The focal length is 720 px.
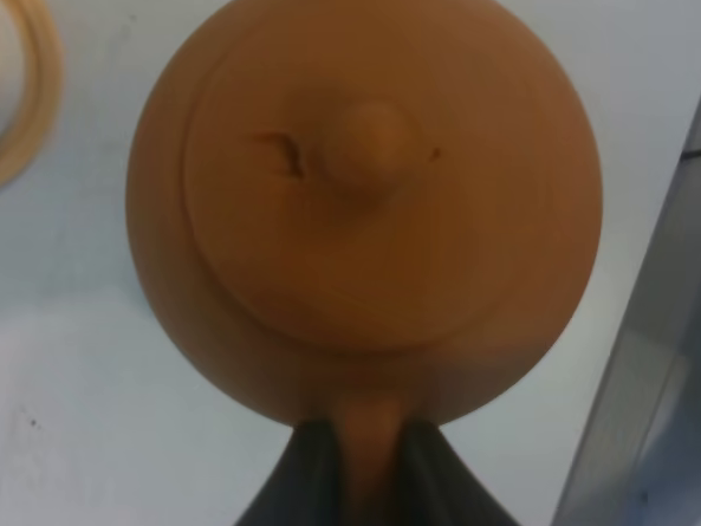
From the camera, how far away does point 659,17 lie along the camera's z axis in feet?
0.823

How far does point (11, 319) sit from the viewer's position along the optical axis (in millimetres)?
212

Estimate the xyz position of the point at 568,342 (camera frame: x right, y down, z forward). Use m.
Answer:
(0.082, 0.030, 0.272)

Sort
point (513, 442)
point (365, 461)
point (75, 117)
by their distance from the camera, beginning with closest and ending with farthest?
point (365, 461) → point (75, 117) → point (513, 442)

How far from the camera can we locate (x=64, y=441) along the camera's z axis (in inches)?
9.02

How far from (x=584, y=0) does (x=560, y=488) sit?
0.606 feet

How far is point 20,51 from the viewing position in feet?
0.641

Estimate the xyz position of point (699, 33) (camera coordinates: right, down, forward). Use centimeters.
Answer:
(12.2, -8.1, 25.5)

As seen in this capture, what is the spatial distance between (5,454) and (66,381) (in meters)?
0.031

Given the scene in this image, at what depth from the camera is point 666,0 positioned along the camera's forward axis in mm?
249

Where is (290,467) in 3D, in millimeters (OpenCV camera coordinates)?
(-7, 24, 85)

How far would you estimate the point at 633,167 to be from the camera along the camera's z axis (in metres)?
0.264

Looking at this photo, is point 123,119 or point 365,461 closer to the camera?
point 365,461

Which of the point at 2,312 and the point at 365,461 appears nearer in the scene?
the point at 365,461

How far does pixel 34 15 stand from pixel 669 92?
0.686ft

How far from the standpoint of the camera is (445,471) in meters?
0.084

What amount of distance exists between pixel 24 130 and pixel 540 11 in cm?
16.5

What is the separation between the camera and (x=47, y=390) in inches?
8.73

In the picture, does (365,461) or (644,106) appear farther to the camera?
(644,106)

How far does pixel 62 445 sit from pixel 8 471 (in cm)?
1.8

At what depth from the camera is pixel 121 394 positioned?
0.753 feet

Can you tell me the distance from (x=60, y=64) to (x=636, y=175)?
0.197m

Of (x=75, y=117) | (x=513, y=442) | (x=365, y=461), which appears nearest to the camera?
(x=365, y=461)
